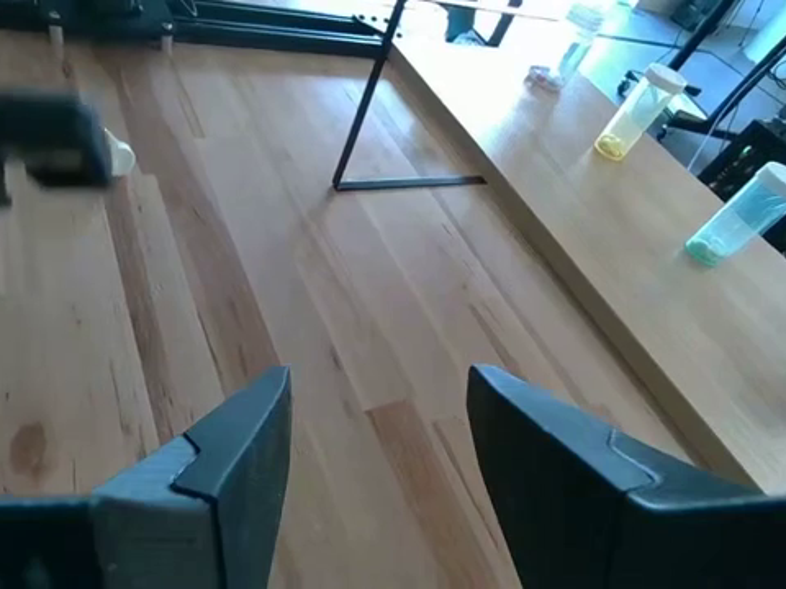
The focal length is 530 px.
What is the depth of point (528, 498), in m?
0.081
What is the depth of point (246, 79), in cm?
59.1
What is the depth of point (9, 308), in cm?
33.3
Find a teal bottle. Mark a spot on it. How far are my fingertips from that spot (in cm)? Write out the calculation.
Where the fingertips would meet: pixel (388, 386), depth ≈ 10.9 cm
Teal bottle: pixel (745, 213), depth ≈ 29.9 cm
Ahead = object depth − fingertip depth = 29.9 − 10.9 = 19.0 cm
Right of the fingertips ≈ 22.2 cm
Down from the fingertips ≈ -6.5 cm
Distance = √(ahead² + right² + down²) = √(19.0² + 22.2² + (-6.5)²) = 29.9 cm
